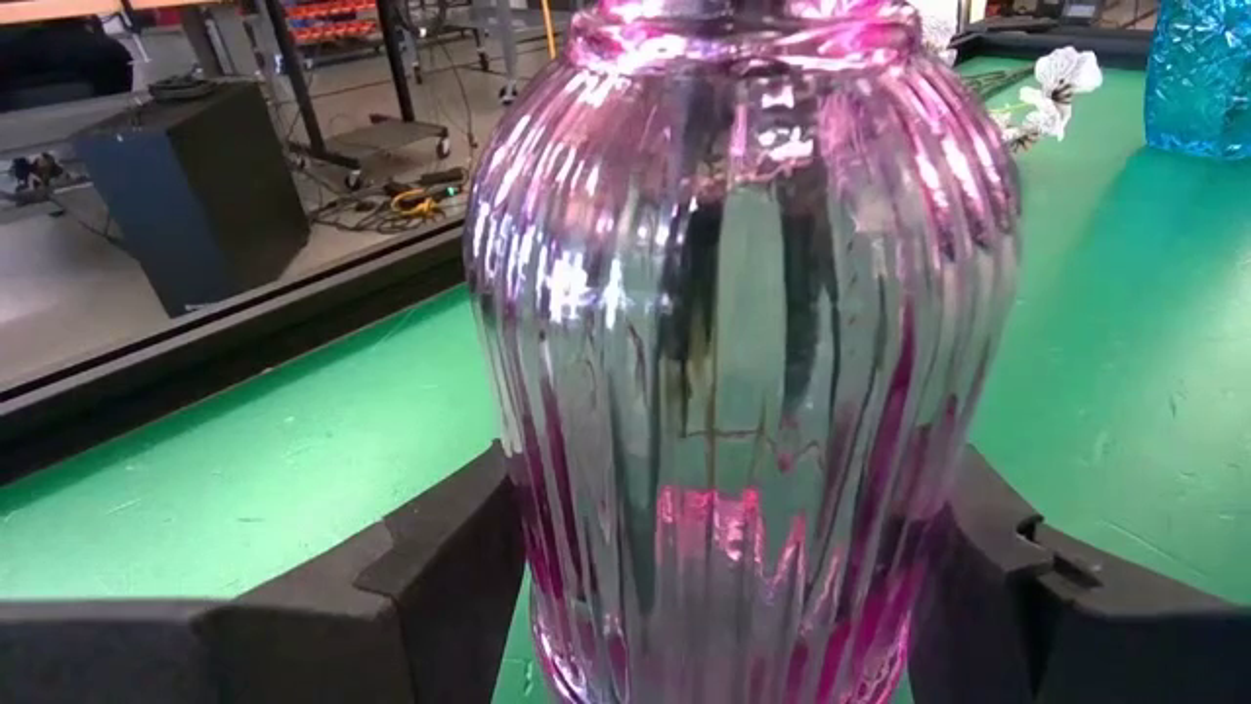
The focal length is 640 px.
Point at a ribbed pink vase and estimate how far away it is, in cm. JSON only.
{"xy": [739, 225], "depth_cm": 5.6}
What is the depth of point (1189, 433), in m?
0.151
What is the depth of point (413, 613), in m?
0.062
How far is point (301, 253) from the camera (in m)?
2.125
